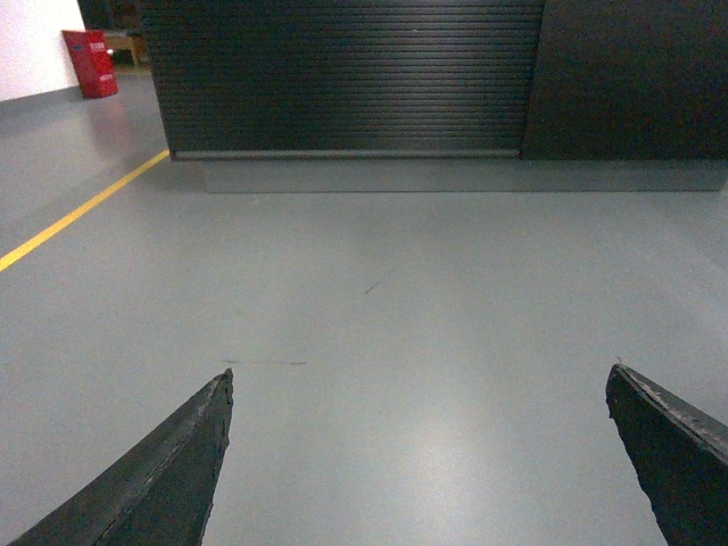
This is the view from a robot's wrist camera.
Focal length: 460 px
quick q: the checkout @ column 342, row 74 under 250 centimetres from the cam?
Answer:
Yes.
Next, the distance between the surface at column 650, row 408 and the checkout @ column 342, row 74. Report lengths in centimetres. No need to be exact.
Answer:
About 163 centimetres.
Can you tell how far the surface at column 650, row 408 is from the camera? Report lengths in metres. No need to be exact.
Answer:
0.08 metres.
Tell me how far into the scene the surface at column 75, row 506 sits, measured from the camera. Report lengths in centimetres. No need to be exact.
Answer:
The surface at column 75, row 506 sits about 7 centimetres away.
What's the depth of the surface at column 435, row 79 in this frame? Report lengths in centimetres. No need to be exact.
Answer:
Roughly 154 centimetres.
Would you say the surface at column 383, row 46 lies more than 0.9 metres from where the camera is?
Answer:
Yes.
